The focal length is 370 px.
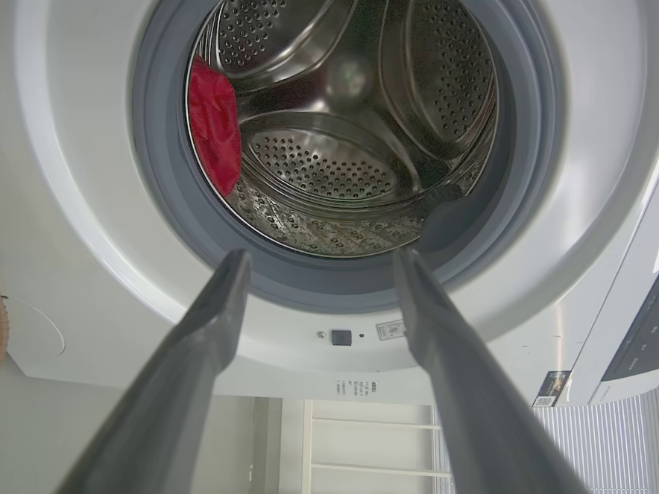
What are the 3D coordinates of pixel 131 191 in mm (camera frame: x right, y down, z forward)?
(-186, -53, 344)

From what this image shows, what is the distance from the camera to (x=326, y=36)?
0.588 metres

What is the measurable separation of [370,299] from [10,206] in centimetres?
36.2

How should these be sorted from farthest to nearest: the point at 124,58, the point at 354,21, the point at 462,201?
the point at 354,21, the point at 462,201, the point at 124,58

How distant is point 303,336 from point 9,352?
0.399 meters

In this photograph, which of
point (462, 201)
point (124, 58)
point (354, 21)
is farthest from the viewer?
point (354, 21)

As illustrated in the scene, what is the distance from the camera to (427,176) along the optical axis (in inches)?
28.15

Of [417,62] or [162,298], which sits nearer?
[162,298]

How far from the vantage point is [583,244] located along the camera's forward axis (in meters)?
0.322

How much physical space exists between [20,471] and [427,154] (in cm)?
83.0

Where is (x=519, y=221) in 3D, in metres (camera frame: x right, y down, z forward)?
(0.166, -0.022, 0.322)

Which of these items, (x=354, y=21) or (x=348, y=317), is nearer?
(x=348, y=317)

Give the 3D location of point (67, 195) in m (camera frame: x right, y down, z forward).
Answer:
(-0.242, -0.047, 0.335)

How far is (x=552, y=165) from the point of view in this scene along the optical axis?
0.294 m

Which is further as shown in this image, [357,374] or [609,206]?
[357,374]

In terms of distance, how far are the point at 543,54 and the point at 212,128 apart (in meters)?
0.368

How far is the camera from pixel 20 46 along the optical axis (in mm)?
262

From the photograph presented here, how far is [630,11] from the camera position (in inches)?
9.03

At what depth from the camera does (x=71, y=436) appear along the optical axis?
0.626 meters

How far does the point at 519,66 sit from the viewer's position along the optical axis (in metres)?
0.255

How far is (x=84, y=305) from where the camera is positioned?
407 mm

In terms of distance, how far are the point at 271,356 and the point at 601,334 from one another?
35.2 centimetres

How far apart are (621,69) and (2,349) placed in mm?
588
